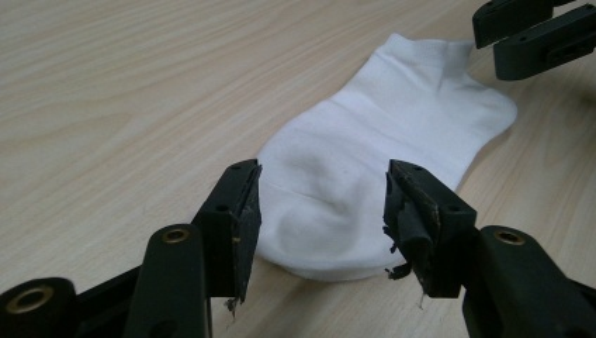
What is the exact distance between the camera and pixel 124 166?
136mm

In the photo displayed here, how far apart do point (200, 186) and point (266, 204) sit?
0.036 metres

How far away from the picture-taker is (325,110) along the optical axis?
17.0 cm

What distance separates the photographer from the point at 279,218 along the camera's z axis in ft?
0.374

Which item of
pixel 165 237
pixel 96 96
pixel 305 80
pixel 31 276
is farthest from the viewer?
pixel 305 80

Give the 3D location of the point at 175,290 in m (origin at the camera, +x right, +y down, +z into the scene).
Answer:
(-0.021, 0.021, 0.052)

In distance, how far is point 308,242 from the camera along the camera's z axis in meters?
0.112

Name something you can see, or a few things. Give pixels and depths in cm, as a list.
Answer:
- white sock (380, 154): 15.5 cm

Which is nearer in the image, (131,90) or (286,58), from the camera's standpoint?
(131,90)

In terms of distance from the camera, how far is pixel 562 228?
15.4cm

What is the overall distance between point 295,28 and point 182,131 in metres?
0.119

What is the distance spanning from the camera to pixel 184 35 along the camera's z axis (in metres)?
0.194

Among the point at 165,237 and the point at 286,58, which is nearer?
the point at 165,237

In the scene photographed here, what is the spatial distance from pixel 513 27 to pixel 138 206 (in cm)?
22.0

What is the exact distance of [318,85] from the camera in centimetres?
18.7

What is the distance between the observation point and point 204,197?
13.4cm

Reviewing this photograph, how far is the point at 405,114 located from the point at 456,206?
123mm

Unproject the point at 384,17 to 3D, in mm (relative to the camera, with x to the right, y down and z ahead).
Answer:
(70, -123, 247)
